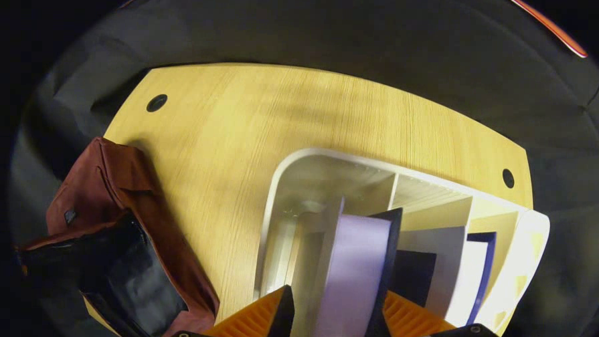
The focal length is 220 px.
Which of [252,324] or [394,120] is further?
[394,120]

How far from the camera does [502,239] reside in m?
0.142

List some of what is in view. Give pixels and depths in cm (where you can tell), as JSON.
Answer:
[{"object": "white bookshelf", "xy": [294, 176]}, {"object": "pale book", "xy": [347, 289], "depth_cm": 8.0}]

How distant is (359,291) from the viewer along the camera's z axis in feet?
0.262

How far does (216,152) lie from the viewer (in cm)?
35.4

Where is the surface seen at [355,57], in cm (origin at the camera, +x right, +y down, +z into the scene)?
(8.9, -22.9, 32.5)

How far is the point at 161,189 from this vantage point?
33.6cm

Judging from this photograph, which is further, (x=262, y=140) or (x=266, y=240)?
(x=262, y=140)

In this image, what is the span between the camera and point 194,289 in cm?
23.8

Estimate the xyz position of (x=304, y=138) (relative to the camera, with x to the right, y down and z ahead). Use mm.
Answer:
(7, -57, 358)

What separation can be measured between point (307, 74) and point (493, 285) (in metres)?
0.501

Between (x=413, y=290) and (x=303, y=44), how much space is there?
410 millimetres

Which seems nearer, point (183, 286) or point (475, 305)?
point (475, 305)

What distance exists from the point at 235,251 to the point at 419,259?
0.268 m

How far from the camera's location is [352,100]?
1.273 ft

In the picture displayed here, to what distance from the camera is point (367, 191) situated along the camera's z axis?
200mm

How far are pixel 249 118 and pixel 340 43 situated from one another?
216 millimetres

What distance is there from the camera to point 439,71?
0.270m
